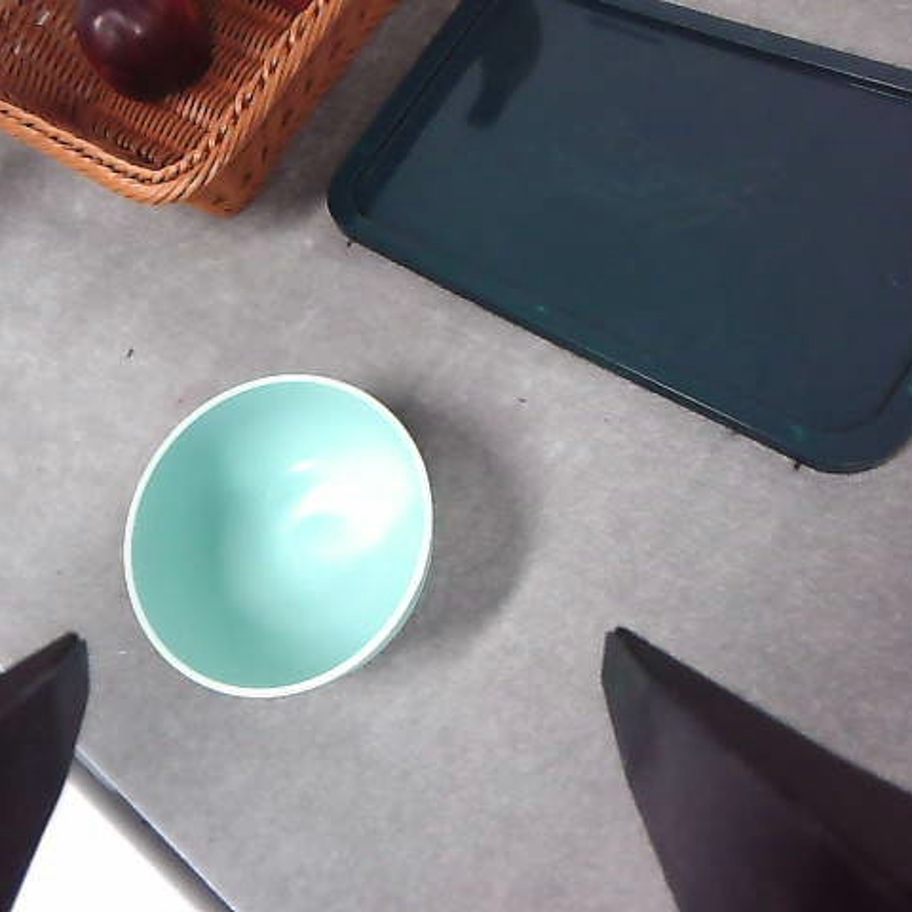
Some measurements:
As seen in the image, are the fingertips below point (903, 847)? No.
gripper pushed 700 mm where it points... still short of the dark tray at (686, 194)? No.
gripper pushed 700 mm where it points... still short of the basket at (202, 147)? No.
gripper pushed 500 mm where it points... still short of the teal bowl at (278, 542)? No.
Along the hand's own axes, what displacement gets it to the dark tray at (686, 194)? In the gripper's own frame, the offset from the fingertips to the dark tray at (686, 194) is 14.2 cm to the right, 4.3 cm up and 26.9 cm forward.
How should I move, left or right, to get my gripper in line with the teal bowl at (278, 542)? The lateral correction needed for the teal bowl at (278, 542) is to the left.
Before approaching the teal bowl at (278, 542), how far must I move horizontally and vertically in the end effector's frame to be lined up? The in-plane displacement from the gripper axis to the teal bowl at (278, 542) amounts to 2.9 cm to the left and 9.5 cm down.
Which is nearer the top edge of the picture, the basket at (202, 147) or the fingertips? The basket at (202, 147) is closer to the top edge than the fingertips.
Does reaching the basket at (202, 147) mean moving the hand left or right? Compared with the jaws, the basket at (202, 147) is off to the left.
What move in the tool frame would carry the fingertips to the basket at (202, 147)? Measured from the fingertips in the end effector's frame, the basket at (202, 147) lies 6.2 cm to the left, 6.1 cm up and 29.2 cm forward.
